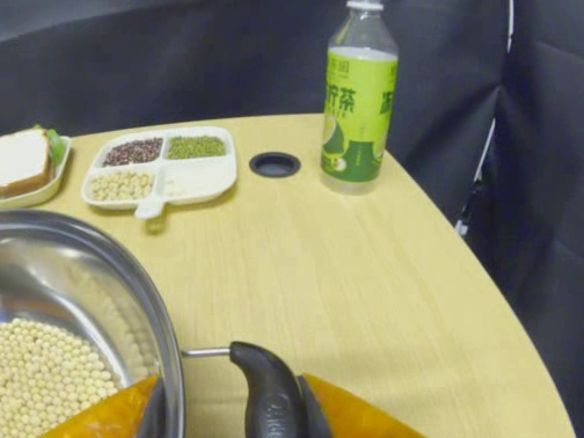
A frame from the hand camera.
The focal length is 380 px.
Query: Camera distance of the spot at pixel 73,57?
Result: approximately 49.1 centimeters
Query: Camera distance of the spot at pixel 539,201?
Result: approximately 61.1 centimeters
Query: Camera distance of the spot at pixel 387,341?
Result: approximately 23.0 centimeters
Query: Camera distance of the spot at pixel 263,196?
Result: approximately 36.0 centimeters
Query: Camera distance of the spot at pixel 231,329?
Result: approximately 23.2 centimeters
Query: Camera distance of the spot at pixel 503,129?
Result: approximately 67.6 centimeters
